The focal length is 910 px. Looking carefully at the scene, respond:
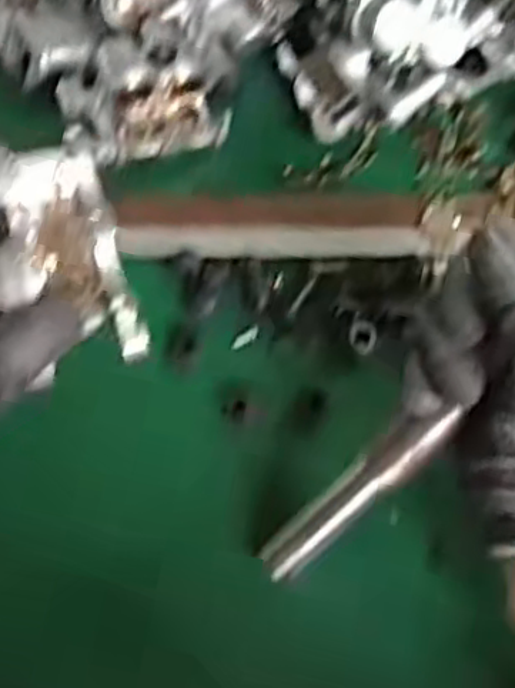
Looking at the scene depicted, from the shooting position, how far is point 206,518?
520mm

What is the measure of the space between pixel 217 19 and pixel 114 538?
12.20 inches

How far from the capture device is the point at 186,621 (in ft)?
1.690

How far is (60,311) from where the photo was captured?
1.020ft

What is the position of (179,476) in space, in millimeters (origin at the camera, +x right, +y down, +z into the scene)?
(-44, 73, 521)

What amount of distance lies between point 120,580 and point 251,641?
0.079 meters

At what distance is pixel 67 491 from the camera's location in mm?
515

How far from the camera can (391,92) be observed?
0.482m

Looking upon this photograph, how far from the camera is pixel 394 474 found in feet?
1.235

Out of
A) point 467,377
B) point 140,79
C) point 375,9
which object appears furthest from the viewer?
point 140,79

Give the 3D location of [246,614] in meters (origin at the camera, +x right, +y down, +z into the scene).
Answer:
(-0.006, 0.146, 0.514)

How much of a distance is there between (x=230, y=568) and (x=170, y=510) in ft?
0.151

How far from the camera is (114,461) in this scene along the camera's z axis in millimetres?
521

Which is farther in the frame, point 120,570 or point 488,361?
point 120,570

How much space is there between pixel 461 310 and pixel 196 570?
0.251 metres

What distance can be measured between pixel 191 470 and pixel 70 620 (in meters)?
0.101

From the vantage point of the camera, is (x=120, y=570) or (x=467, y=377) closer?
(x=467, y=377)

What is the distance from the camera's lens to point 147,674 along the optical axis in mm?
509

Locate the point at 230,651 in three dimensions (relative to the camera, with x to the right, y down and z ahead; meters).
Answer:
(-0.015, 0.165, 0.513)

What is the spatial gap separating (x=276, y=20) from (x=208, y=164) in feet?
0.315

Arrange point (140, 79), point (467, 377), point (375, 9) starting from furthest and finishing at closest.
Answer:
point (140, 79) → point (375, 9) → point (467, 377)

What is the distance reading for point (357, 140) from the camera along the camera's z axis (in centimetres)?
51.9
